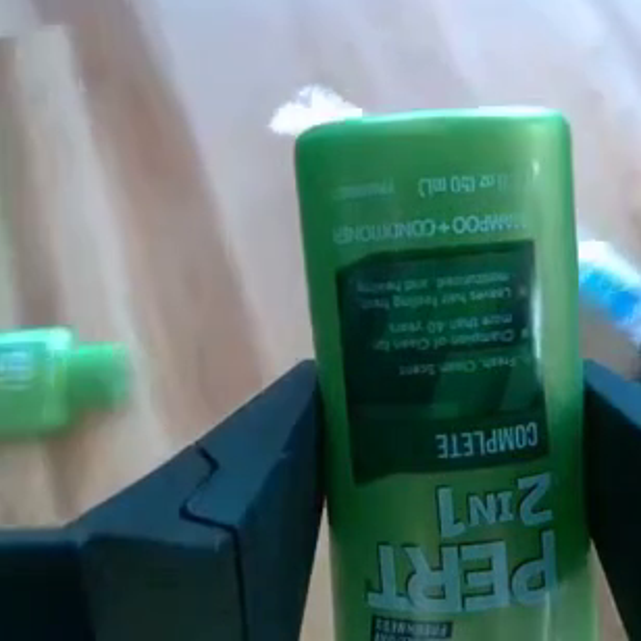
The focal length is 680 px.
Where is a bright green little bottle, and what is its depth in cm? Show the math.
Location: (429, 361)
Opposite edges: (320, 385), (580, 371)
Apparent span = sqrt((580 - 320)^2 + (385 - 371)^2) = 260 px
Real span ≈ 3.4 cm
Distance from the camera = focal length * real span / apparent span = 680 * 3.4 / 260 = 8.9 cm
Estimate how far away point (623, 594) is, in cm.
8.4
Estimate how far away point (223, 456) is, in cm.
7.0
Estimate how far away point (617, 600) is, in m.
0.09
